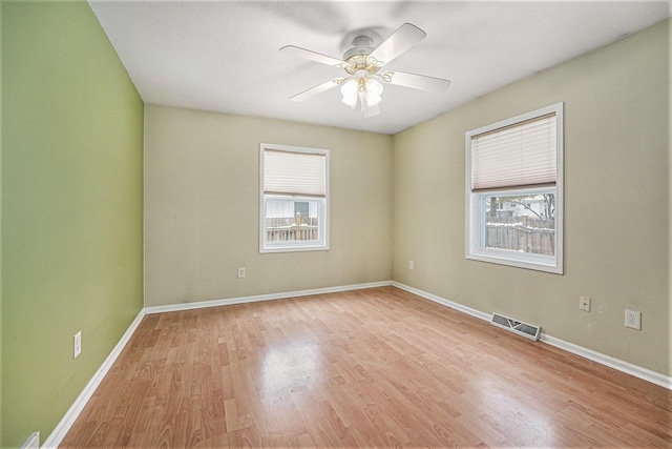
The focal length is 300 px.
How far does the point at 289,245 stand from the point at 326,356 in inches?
82.0

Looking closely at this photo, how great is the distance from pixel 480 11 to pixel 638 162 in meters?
1.54

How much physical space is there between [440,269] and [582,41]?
2.62 m

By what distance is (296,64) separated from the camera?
2.57 m

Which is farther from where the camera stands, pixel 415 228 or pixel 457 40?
pixel 415 228

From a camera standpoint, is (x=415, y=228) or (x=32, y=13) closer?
(x=32, y=13)

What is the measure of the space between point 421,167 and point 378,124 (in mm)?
878

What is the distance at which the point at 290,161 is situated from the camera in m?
4.17

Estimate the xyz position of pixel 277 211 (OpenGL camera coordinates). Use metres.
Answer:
(-0.82, 0.18, -4.17)

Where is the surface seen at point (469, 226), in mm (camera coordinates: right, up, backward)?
(1567, -25, -3475)

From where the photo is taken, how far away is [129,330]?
9.20ft

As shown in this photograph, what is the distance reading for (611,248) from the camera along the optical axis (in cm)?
225

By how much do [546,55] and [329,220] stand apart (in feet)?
9.78

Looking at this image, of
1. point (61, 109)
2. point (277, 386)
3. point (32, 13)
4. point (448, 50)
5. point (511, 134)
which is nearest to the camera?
point (32, 13)

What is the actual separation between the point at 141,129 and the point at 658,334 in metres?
4.90

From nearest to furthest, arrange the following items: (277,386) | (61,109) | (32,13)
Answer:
(32,13) → (61,109) → (277,386)

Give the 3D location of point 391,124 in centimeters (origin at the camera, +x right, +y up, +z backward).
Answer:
(79, 144, -428)

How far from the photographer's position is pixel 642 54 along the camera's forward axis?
2092mm

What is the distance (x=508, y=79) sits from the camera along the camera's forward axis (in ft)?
9.35

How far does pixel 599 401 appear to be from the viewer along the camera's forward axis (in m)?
1.82

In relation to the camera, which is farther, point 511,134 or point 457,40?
point 511,134

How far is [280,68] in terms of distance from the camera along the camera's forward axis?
265cm

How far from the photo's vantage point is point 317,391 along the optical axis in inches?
76.0
